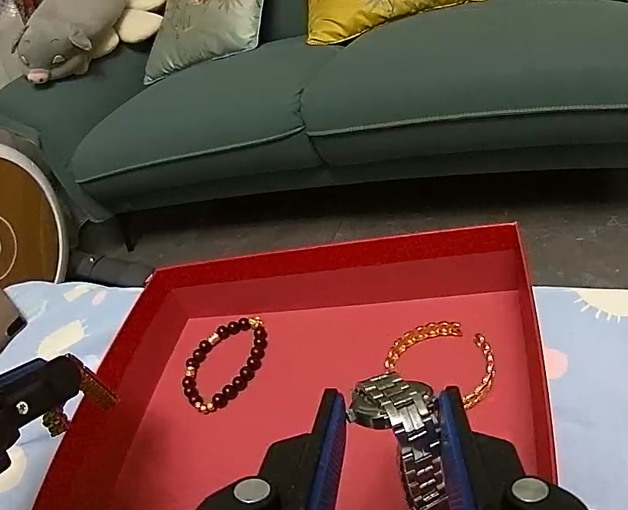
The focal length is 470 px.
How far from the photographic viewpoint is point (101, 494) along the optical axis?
0.751 feet

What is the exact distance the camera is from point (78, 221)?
1273mm

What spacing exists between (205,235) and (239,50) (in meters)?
0.501

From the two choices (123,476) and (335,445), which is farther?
(123,476)

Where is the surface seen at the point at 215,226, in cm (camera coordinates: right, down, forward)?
(-27.7, -8.0, 129.9)

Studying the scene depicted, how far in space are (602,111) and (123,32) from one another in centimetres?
130.1

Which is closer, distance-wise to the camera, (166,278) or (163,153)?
(166,278)

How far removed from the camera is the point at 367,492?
0.195m

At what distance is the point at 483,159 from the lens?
2.401 ft

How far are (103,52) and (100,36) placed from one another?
0.182 feet

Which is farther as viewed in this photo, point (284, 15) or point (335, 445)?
point (284, 15)

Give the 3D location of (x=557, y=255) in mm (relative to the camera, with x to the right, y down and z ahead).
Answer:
(442, -3, 783)

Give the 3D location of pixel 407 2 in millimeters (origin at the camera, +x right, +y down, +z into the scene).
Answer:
(184, -553, 910)

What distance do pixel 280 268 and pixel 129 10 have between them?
4.545 feet

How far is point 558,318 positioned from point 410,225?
77.9 cm

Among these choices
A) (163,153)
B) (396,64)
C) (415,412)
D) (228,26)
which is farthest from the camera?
(228,26)

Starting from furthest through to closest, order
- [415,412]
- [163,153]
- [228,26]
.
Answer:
[228,26]
[163,153]
[415,412]

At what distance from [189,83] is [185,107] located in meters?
0.127

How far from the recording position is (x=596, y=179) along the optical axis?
90.6 centimetres

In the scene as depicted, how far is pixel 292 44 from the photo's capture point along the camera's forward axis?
3.378 feet

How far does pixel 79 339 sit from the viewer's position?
0.373m

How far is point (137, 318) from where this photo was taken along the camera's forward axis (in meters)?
0.289

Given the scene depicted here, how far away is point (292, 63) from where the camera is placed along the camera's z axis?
0.913m
